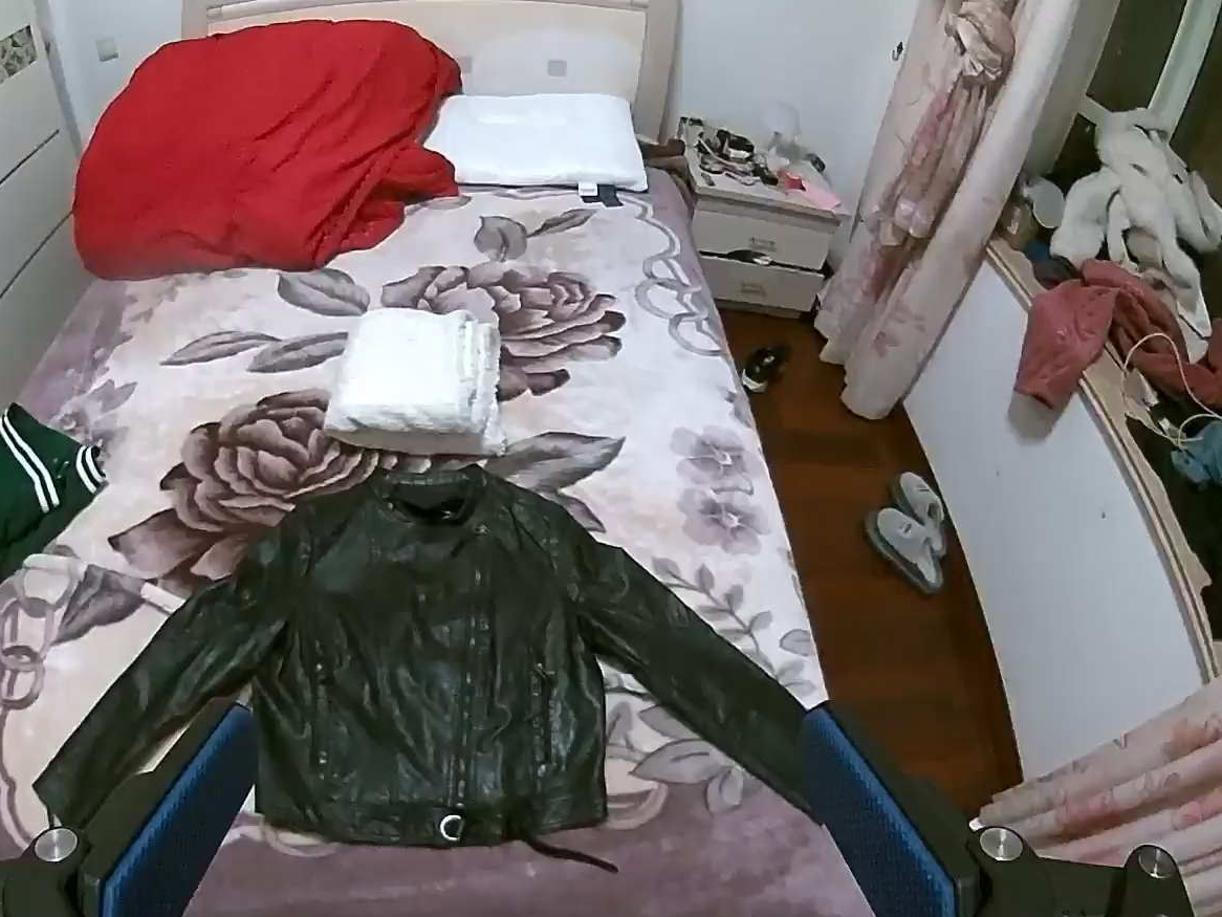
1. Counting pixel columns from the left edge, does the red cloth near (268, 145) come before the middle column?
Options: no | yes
yes
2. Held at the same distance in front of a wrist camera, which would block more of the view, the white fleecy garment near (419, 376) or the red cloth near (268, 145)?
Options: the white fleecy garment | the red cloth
the red cloth
